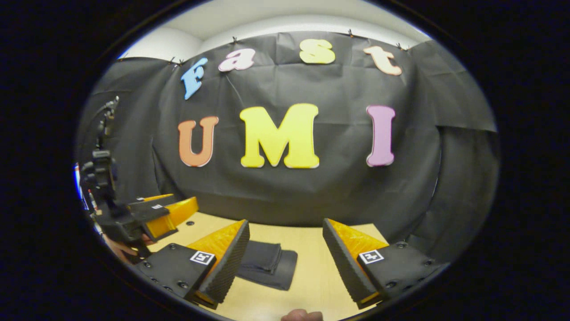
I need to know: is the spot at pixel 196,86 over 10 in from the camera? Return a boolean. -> True
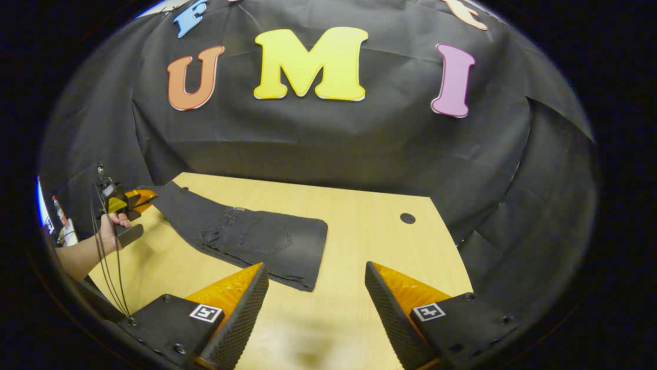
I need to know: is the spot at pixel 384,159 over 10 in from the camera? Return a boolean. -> True
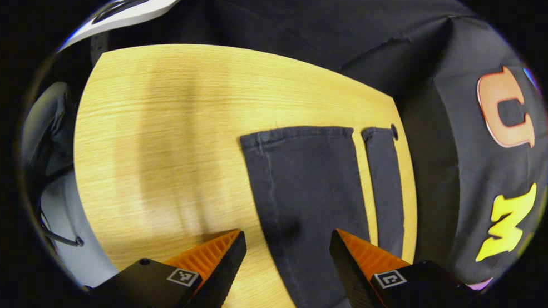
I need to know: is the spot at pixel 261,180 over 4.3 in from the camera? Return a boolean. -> True
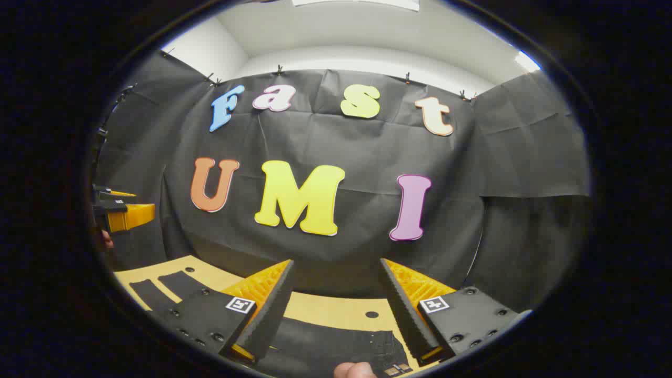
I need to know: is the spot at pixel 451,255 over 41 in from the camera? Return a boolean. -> False
